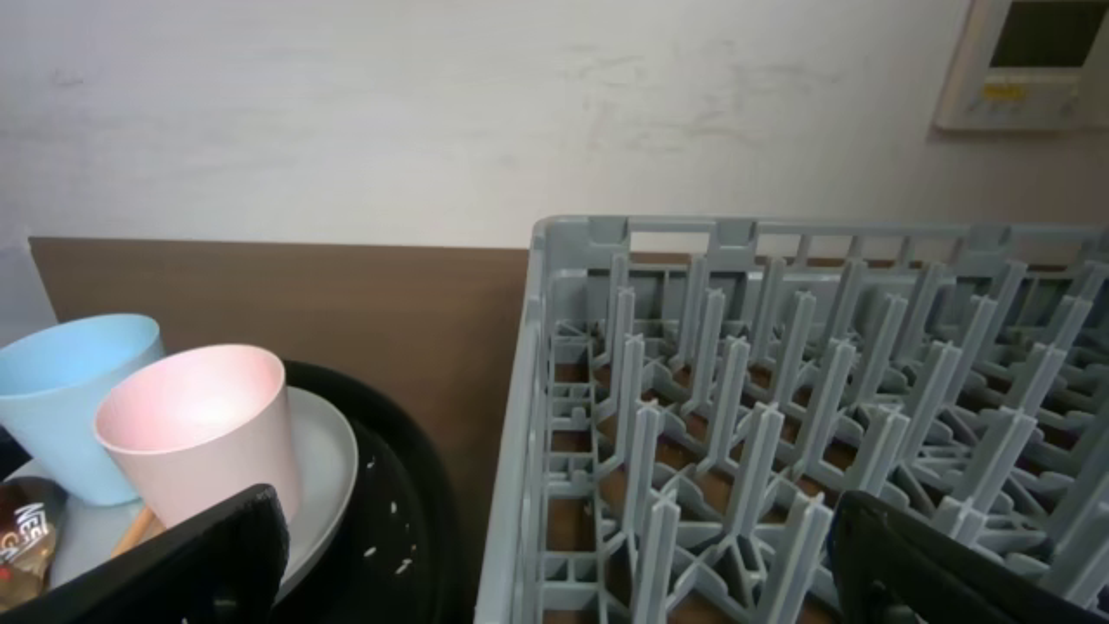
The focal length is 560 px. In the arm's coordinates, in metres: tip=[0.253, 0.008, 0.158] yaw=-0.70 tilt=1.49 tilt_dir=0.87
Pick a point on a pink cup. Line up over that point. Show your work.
Pink cup: pixel (191, 427)
Spot straight below the gripper: below the picture
Gap right in the picture ≈ -0.183 m
Gap up in the picture ≈ 0.151 m
Picture right, in the arm's axes = (cos(yaw), sin(yaw)) = (cos(-0.70), sin(-0.70)) = (0.765, -0.644)
Picture up, in the arm's axes = (-sin(yaw), cos(yaw)) = (0.644, 0.765)
Move = gap right × picture right + gap up × picture up = -0.183 × (0.765, -0.644) + 0.151 × (0.644, 0.765) = (-0.043, 0.233) m
Goal = tip + move = (0.253, 0.008) + (-0.043, 0.233) = (0.210, 0.241) m
Length of the move = √((-0.043)² + 0.233²) = 0.237 m
Lined up to begin with (within 0.02 m)? 0.237 ≥ 0.02, so no
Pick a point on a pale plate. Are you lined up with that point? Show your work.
Pale plate: pixel (324, 448)
Spot straight below the gripper: below the picture
Gap right in the picture ≈ -0.137 m
Gap up in the picture ≈ 0.186 m
Picture right, in the arm's axes = (cos(yaw), sin(yaw)) = (cos(-0.70), sin(-0.70)) = (0.765, -0.644)
Picture up, in the arm's axes = (-sin(yaw), cos(yaw)) = (0.644, 0.765)
Move = gap right × picture right + gap up × picture up = -0.137 × (0.765, -0.644) + 0.186 × (0.644, 0.765) = (0.015, 0.231) m
Goal = tip + move = (0.253, 0.008) + (0.015, 0.231) = (0.268, 0.239) m
Length of the move = √(0.015² + 0.231²) = 0.231 m
Lined up (within 0.02 m)? 0.231 ≥ 0.02, so no
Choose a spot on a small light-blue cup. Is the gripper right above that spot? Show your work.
Small light-blue cup: pixel (63, 366)
Spot straight below the gripper: below the picture
Gap right in the picture ≈ -0.266 m
Gap up in the picture ≈ 0.181 m
Picture right, in the arm's axes = (cos(yaw), sin(yaw)) = (cos(-0.70), sin(-0.70)) = (0.765, -0.644)
Picture up, in the arm's axes = (-sin(yaw), cos(yaw)) = (0.644, 0.765)
Move = gap right × picture right + gap up × picture up = -0.266 × (0.765, -0.644) + 0.181 × (0.644, 0.765) = (-0.087, 0.310) m
Goal = tip + move = (0.253, 0.008) + (-0.087, 0.310) = (0.166, 0.318) m
Length of the move = √((-0.087)² + 0.310²) = 0.322 m
Lined up (within 0.02 m)? 0.322 ≥ 0.02, so no
